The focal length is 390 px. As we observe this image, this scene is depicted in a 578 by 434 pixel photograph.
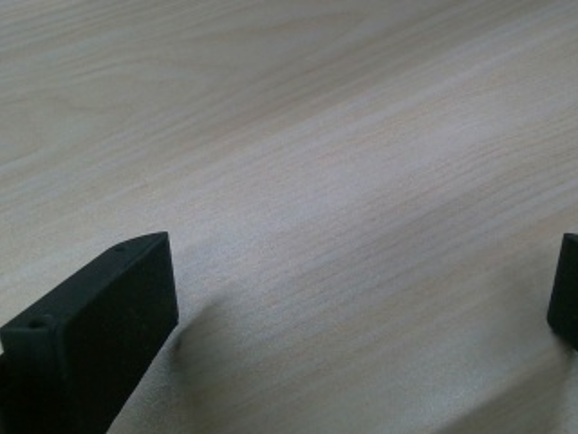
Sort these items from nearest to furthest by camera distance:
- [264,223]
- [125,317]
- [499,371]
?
[125,317] < [499,371] < [264,223]

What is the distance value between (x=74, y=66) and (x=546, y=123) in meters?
0.229

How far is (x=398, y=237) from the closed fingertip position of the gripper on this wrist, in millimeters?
35

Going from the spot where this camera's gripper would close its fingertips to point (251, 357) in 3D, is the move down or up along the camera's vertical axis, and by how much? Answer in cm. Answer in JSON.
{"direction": "down", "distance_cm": 3.7}

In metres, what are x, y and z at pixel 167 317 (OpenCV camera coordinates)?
(-0.029, 0.024, 0.098)

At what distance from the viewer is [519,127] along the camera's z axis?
15.9 centimetres

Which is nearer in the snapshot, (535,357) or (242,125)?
(535,357)

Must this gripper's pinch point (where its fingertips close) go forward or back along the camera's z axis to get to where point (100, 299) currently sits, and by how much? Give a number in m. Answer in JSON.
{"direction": "back", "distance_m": 0.037}

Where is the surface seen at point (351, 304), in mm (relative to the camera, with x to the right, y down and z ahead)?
(21, 30, 131)

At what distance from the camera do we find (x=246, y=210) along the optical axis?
155 mm

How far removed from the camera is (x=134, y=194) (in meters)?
0.166

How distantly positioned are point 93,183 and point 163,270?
9.5 cm

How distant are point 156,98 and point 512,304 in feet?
0.573

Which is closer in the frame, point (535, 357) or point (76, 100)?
point (535, 357)

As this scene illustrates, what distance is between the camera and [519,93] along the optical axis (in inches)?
6.65

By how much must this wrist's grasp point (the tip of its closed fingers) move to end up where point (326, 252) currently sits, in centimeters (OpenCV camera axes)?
(-0.7, 0.5, 3.0)

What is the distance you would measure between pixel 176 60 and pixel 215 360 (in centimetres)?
15.0

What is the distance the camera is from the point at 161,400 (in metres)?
0.111

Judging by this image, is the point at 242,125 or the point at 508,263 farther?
the point at 242,125

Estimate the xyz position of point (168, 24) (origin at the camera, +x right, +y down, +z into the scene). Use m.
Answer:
(-0.065, -0.105, 0.220)

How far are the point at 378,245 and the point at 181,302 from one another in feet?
0.237

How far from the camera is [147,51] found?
0.210 meters

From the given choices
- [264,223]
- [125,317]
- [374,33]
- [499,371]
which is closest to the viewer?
[125,317]

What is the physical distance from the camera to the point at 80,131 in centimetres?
18.7

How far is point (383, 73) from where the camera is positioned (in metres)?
0.184

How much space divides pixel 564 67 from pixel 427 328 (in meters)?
0.146

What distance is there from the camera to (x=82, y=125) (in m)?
0.189
